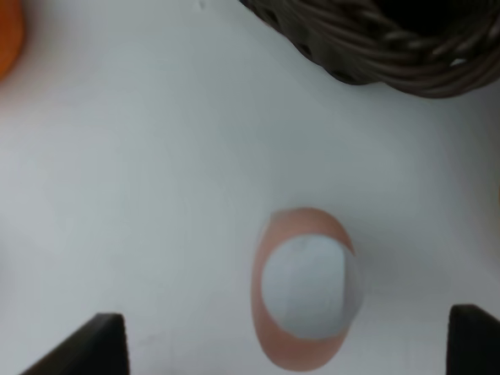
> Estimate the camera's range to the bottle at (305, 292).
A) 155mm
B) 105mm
A
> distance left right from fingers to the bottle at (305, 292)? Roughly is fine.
right: 8mm
